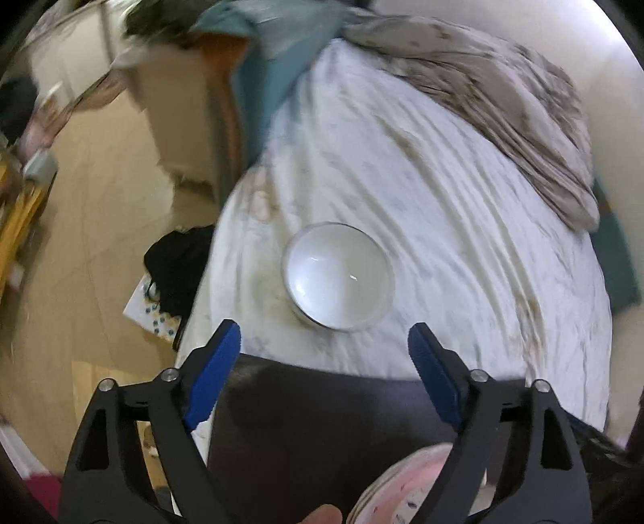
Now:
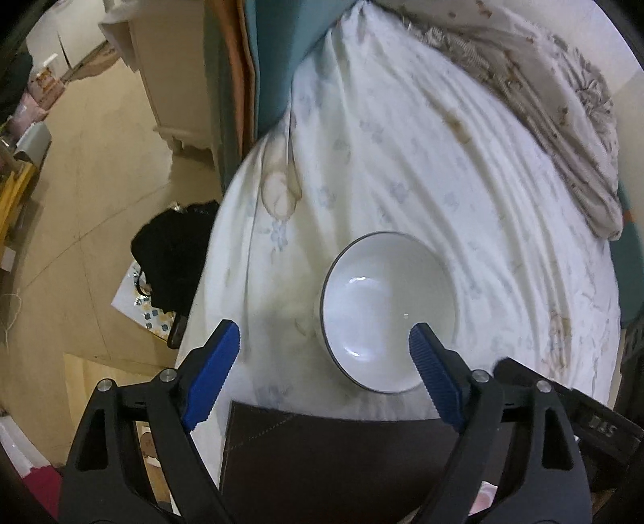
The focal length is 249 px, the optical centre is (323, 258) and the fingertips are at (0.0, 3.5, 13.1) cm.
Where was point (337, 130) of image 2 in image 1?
[303, 160]
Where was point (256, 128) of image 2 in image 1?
[244, 163]
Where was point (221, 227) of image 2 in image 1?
[221, 231]
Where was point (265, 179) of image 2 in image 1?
[252, 195]
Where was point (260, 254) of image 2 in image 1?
[247, 244]
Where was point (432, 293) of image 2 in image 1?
[372, 267]
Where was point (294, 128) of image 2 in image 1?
[272, 160]
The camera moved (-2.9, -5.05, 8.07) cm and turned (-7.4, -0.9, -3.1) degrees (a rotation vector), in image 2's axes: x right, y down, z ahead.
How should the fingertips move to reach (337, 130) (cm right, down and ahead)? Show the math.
Same point in image 1: (303, 160)
Lens distortion: too large to triangulate
Depth by eye: about 22.7 cm
Right of the camera: about 1.4 cm
Down from the camera: about -12.9 cm
Offset = (right, down, depth) - fingertips = (1.4, -12.9, 22.7) - (0.0, 3.5, 13.1) = (1.4, -16.4, 9.6) cm
Between the fingers? no
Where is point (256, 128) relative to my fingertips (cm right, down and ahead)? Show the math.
Same point in image 1: (244, 163)
Lens distortion: too large to triangulate
Depth by eye: about 20.5 cm
Right of the camera: about -6.3 cm
Down from the camera: about -12.3 cm
Offset = (right, down, depth) - fingertips = (-6.3, -12.3, 20.5) - (0.0, 3.5, 13.1) = (-6.3, -15.8, 7.4) cm
Between the fingers? no
